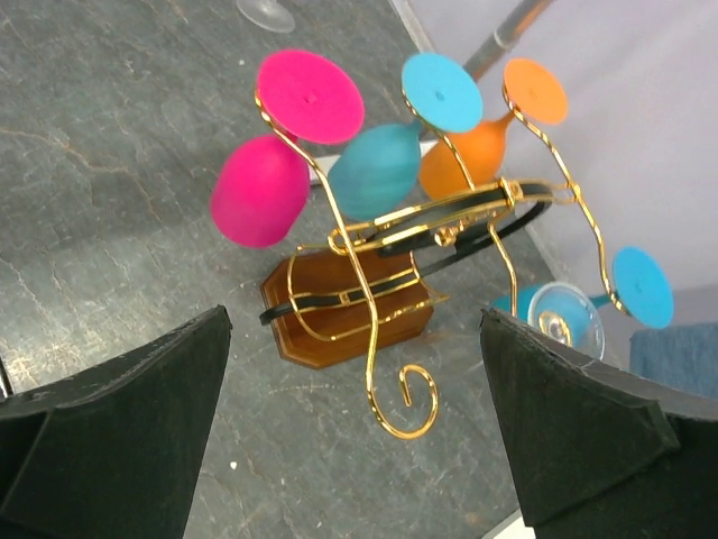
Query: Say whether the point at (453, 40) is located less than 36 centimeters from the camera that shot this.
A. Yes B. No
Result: B.
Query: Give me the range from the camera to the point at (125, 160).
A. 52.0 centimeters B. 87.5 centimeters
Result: A.
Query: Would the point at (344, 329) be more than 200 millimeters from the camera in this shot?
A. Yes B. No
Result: A.
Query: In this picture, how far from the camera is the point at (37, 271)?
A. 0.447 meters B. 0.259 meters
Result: A.
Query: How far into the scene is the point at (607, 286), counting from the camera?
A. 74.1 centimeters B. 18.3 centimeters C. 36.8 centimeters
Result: C.
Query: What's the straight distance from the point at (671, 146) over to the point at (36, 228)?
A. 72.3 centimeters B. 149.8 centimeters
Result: A.
